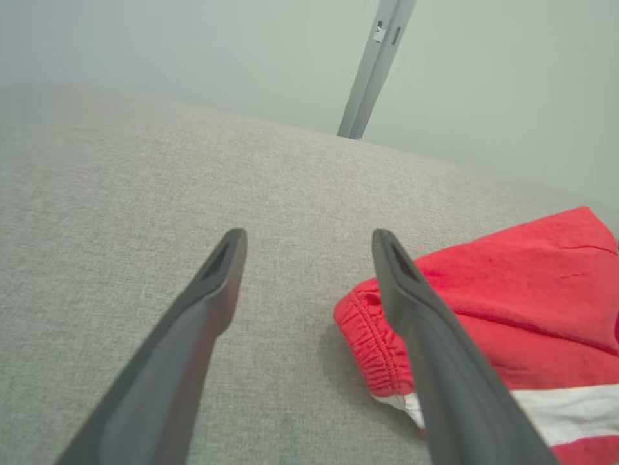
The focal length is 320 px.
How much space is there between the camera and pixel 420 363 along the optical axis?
0.074m

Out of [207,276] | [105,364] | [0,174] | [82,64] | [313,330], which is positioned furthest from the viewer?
[82,64]

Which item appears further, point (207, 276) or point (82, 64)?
point (82, 64)

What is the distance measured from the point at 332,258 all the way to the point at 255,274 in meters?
0.066

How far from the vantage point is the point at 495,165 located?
890 millimetres

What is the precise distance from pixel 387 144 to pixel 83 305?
787 millimetres

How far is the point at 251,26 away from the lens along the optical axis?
0.620 metres

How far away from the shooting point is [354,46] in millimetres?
660

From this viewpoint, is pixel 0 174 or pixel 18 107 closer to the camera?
pixel 0 174

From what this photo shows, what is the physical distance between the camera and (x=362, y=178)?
365 mm

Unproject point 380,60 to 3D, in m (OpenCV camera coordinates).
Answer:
(0.157, -0.383, 0.688)

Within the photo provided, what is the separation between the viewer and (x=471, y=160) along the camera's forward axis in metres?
0.874

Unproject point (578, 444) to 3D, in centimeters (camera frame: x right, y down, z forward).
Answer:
(16.1, 12.7, 18.6)

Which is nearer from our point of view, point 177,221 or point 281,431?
point 281,431

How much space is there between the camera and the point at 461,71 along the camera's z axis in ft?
2.344

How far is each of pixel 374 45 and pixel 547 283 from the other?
0.633m

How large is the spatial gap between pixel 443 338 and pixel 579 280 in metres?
0.201

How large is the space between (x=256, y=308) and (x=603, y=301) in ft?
0.736

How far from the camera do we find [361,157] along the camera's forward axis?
420mm

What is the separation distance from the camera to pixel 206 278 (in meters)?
0.083

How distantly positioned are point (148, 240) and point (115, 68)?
0.636 meters

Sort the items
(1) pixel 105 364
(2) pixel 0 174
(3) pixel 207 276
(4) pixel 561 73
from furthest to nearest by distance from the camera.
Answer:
(4) pixel 561 73 → (2) pixel 0 174 → (1) pixel 105 364 → (3) pixel 207 276

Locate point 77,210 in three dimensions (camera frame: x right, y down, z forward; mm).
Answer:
(-174, -16, 227)
